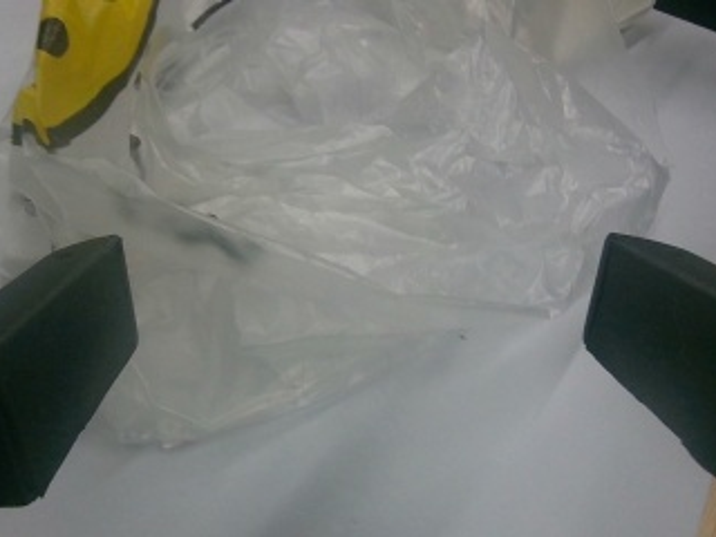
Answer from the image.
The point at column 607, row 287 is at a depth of 90 mm.
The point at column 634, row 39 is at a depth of 507 mm.
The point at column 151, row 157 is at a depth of 144 mm.
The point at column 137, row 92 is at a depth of 154 mm.
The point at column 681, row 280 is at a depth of 76 mm.
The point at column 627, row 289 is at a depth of 86 mm.
